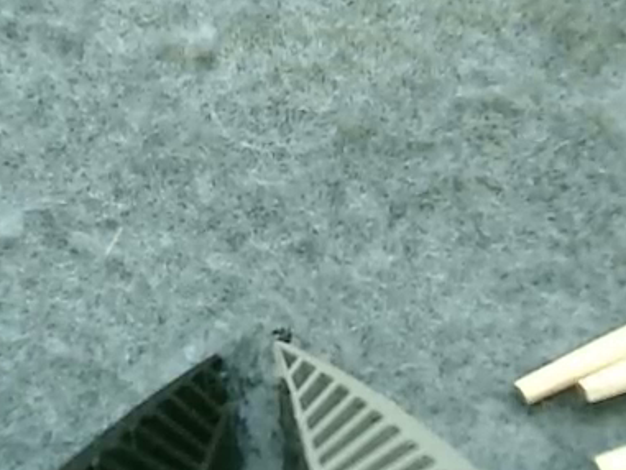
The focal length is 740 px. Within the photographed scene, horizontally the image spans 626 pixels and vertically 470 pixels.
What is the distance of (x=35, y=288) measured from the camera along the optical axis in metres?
0.134

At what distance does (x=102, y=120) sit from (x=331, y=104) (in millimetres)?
42

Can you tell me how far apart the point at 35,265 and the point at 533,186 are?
90 millimetres

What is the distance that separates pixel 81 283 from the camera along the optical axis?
13.4cm

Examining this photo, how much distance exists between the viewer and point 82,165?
0.136m

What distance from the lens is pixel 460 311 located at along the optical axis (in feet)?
0.428

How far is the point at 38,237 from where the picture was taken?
135 millimetres

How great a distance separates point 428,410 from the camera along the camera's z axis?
13.0cm

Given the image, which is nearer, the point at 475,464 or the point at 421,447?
the point at 421,447

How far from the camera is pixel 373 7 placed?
5.31 inches

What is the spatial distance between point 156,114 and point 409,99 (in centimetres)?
4.6

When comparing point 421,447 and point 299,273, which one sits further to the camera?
point 299,273

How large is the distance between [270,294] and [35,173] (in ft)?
0.161

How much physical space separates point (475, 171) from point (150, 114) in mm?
60

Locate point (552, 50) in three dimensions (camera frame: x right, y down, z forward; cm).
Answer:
(4.2, -3.2, 13.2)

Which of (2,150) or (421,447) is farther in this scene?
(2,150)

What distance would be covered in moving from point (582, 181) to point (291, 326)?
57 mm

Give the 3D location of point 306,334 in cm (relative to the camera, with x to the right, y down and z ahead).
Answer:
(-0.1, 1.8, 13.1)

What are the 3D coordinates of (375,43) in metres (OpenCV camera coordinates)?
(0.011, -0.034, 0.134)

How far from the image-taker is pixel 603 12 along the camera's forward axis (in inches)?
5.21

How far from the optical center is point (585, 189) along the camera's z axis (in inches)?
5.15
